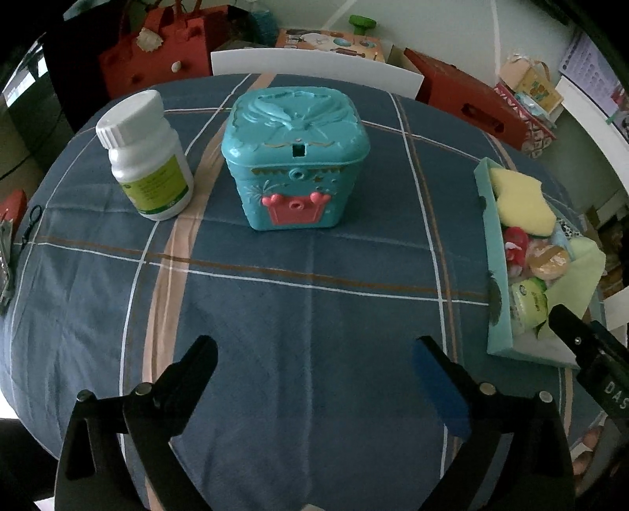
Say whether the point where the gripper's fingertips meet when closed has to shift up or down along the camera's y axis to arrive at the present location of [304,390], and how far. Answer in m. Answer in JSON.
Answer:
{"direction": "down", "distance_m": 0.041}

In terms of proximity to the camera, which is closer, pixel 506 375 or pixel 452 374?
pixel 452 374

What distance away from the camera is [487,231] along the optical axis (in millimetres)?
205

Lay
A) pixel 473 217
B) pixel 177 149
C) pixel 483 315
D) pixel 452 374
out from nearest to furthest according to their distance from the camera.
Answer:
pixel 452 374 → pixel 177 149 → pixel 483 315 → pixel 473 217

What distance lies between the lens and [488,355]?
16.0 cm

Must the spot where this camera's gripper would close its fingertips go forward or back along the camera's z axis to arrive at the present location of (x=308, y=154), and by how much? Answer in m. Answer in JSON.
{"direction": "back", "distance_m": 0.020}

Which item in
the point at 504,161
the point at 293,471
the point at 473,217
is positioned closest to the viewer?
the point at 293,471

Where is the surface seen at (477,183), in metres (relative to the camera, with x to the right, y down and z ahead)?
(0.207, -0.110, 0.239)

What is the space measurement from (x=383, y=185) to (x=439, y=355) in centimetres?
17.5

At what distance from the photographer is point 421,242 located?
0.634ft

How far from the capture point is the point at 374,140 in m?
0.245

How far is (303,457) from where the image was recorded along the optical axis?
0.399ft

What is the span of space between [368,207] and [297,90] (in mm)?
114

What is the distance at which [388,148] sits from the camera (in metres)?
0.241

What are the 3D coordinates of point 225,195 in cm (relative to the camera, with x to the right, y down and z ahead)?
(-7.5, -6.5, 19.2)

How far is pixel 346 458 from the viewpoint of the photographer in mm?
123

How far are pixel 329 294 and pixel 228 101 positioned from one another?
0.290 metres

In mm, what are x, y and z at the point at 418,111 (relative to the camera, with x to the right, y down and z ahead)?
(171, -259, 304)

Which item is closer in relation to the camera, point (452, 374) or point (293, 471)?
point (452, 374)

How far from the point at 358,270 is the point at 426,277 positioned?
2.31 inches

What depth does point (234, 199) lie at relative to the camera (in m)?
0.191

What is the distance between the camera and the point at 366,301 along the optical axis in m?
0.168

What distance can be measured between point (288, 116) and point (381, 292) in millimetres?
133

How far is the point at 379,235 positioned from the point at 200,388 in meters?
0.166

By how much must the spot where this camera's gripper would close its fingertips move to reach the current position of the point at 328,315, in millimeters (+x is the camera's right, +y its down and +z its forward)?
(11, -5, 31)

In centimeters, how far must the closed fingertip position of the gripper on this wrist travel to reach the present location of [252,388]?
5.5

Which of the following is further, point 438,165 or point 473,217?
point 438,165
